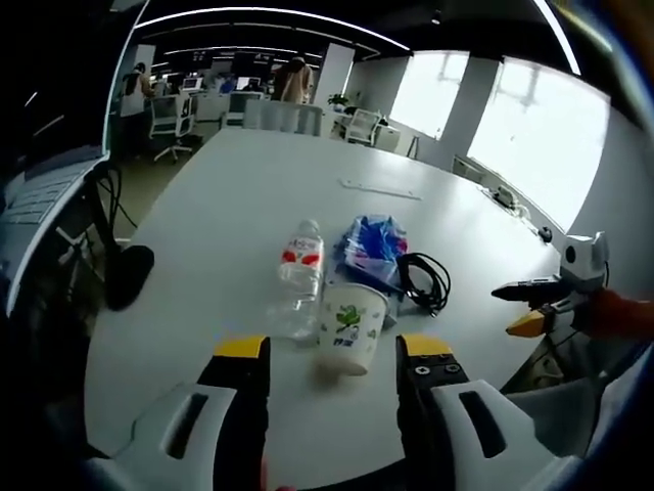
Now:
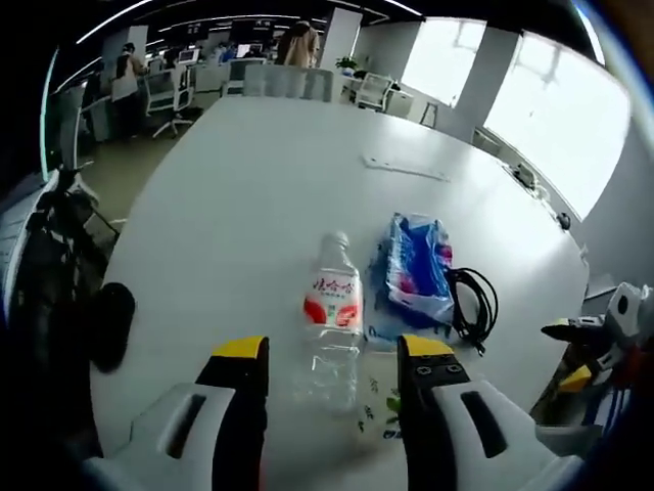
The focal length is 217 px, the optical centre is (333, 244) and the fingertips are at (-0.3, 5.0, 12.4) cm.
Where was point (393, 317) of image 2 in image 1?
[351, 280]
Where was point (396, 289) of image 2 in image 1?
[352, 256]
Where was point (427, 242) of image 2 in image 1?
[381, 231]
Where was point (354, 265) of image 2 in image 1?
[320, 237]
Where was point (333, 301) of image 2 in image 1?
[301, 251]
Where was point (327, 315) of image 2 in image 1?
[296, 257]
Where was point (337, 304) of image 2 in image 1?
[304, 252]
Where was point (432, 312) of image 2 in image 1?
[384, 276]
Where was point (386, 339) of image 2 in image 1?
[341, 284]
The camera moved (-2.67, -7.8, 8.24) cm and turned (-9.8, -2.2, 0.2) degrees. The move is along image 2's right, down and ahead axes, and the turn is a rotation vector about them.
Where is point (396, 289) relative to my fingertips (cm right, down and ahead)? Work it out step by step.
Same point in image 1: (352, 256)
Lens distortion: small
Without the rotation = (352, 256) rotated by (9.8, 2.2, -0.2) degrees = (361, 219)
Disparity in y = 219 − 289 = -70 px
Pixels from centre = 219 − 244 = -25 px
Depth = (focal length × move down − pixels from centre × move ahead) / disparity = (217 × (-7.8) − (-25) × 8.24) / (-70) = (-1692.6 − (-206)) / (-70) = -1486.6 / (-70) = 21.2 cm
Right of the camera ≈ 6.5 cm
Down from the camera ≈ 4.6 cm
Offset = (right, down, depth) − fingertips = (6.5, 4.6, 21.2) − (-0.3, 5.0, 12.4) = (6.8, -0.4, 8.8) cm
Between the fingers? no
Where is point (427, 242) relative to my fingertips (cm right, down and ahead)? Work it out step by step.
Same point in image 1: (381, 231)
Lens distortion: small
Without the rotation = (381, 231) rotated by (9.8, 2.2, -0.2) degrees = (391, 192)
Disparity in y = 192 − 242 = -50 px
Pixels from centre = 192 − 244 = -52 px
Depth = (focal length × move down − pixels from centre × move ahead) / disparity = (217 × (-7.8) − (-52) × 8.24) / (-50) = (-1692.6 − (-428.48)) / (-50) = -1264.12 / (-50) = 25.3 cm
Right of the camera ≈ 11.7 cm
Down from the camera ≈ -0.2 cm
Offset = (right, down, depth) − fingertips = (11.7, -0.2, 25.3) − (-0.3, 5.0, 12.4) = (12.0, -5.2, 12.9) cm
Between the fingers? no
